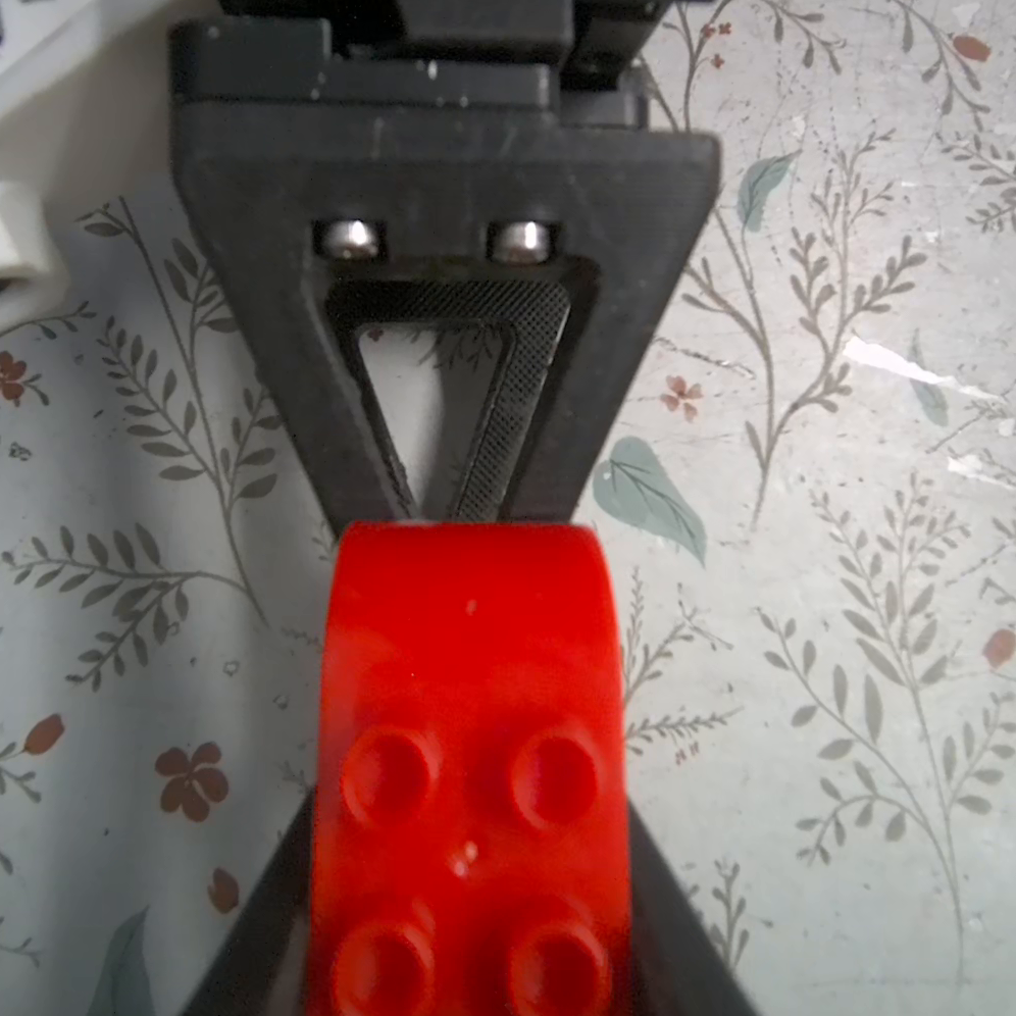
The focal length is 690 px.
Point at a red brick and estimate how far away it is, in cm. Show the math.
Location: (467, 663)
Edges: (317, 781), (625, 781)
Span in pixels = 625 - 317 = 308 px
Real span ~ 3.2 cm
Distance = focal length * real span / span in pixels = 690 * 3.2 / 308 = 7.2 cm
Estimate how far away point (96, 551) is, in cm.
17.2
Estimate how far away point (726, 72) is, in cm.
19.9
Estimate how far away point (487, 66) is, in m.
0.085
